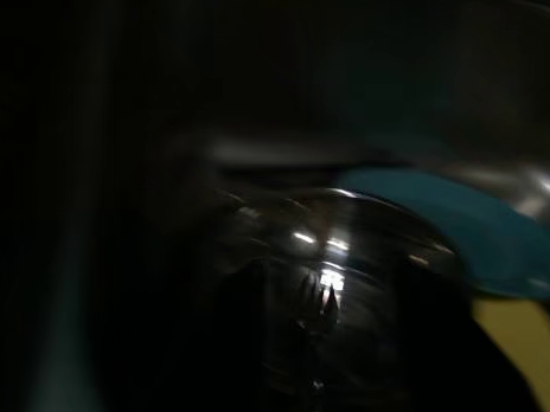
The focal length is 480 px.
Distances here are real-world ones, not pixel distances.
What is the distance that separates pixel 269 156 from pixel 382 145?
0.115 meters

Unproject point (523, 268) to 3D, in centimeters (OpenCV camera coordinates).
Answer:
(21.8, 5.4, 41.5)

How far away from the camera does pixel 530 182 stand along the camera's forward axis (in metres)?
0.496

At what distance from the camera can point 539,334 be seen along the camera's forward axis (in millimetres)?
344

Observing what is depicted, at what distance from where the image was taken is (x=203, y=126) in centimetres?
40.9

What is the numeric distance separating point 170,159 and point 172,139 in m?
0.020

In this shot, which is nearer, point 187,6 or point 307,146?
point 187,6

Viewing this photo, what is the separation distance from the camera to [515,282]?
0.399 metres

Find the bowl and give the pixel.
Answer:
(326,276)

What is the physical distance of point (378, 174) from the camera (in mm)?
446

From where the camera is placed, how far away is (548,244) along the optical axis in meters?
0.435

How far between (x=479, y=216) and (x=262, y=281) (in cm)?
38.6

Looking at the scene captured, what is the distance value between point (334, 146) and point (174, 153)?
15.8 centimetres

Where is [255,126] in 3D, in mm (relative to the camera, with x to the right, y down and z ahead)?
(-17, -71, 427)

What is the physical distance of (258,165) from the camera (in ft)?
1.404

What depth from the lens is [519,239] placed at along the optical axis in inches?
16.77
